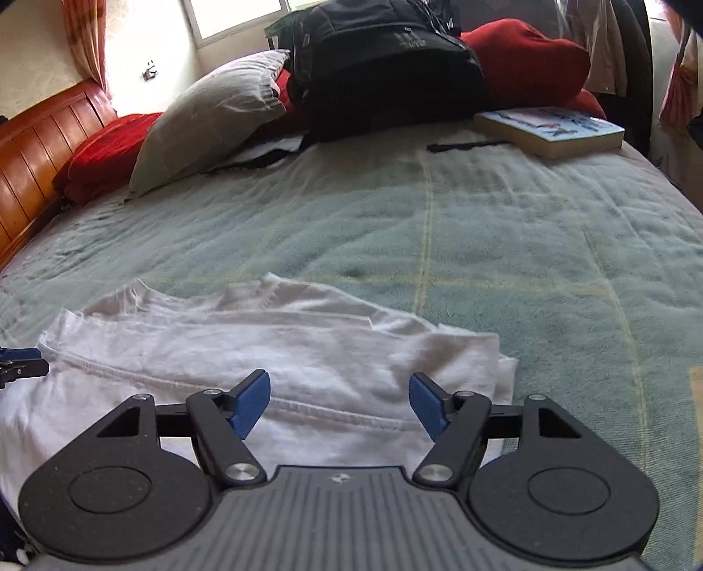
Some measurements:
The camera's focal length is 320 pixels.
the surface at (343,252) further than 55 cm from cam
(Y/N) N.
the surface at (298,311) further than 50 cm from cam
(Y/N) N.
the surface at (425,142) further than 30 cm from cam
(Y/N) Y.
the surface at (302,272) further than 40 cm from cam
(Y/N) N.
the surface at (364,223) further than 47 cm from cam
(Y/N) N.
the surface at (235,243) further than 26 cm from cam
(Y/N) Y.
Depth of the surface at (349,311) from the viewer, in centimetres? 21.8
